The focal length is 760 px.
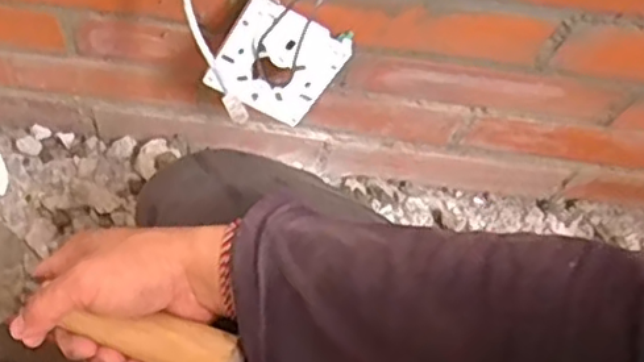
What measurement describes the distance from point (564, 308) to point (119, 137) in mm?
539

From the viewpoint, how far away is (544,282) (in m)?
0.360

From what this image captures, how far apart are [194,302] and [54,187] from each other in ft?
1.272

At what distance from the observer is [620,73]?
0.640m

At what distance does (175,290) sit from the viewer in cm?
40.8

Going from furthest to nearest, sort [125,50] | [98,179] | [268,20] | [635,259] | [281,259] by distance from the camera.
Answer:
[98,179]
[125,50]
[268,20]
[281,259]
[635,259]

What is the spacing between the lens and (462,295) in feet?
1.198

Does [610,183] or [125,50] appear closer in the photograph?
[125,50]

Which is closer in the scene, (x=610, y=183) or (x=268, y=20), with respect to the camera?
(x=268, y=20)

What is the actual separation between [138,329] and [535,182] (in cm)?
51.5

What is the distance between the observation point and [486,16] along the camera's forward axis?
599 millimetres

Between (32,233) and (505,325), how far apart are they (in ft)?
1.680

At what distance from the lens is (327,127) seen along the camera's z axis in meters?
0.738

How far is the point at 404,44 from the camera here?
24.51 inches

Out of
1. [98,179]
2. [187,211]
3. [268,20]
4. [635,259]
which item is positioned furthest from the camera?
[98,179]

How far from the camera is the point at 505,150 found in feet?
2.514

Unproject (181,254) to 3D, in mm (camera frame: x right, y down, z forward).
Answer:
(-76, 40, 403)

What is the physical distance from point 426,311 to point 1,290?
0.284 m

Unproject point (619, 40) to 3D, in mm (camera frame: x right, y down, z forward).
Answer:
(219, -105, 609)

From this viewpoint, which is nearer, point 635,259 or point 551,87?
point 635,259

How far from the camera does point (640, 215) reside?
85.2 centimetres

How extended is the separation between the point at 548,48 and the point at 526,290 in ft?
1.026

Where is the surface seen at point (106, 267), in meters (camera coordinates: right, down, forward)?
(-0.114, 0.046, 0.391)
